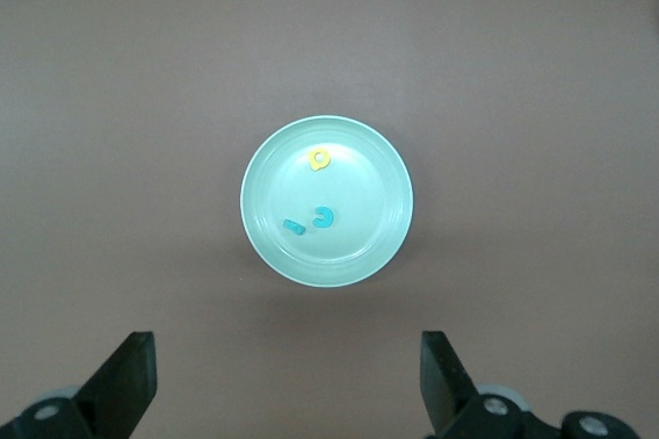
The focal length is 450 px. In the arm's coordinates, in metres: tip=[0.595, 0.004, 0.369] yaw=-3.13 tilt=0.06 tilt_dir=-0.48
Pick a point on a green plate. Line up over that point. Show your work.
Green plate: pixel (326, 198)
Going straight down, the gripper lands at: (325, 203)
Offset right in the picture: about 0.002 m
Offset up in the picture: about 0.007 m
Picture right, in the arm's axes = (cos(yaw), sin(yaw)) = (cos(-3.13), sin(-3.13)) = (-1.000, -0.012)
Picture up, in the arm's axes = (-sin(yaw), cos(yaw)) = (0.012, -1.000)
Move = offset right * picture right + offset up * picture up = 0.002 * (-1.000, -0.012) + 0.007 * (0.012, -1.000) = (-0.002, -0.007) m
Goal = tip + move = (0.595, 0.004) + (-0.002, -0.007) = (0.593, -0.003) m
Length of the move = sqrt((-0.002)^2 + (-0.007)^2) = 0.007 m
Lined up already (within 0.02 m)? 0.007 < 0.02, so yes
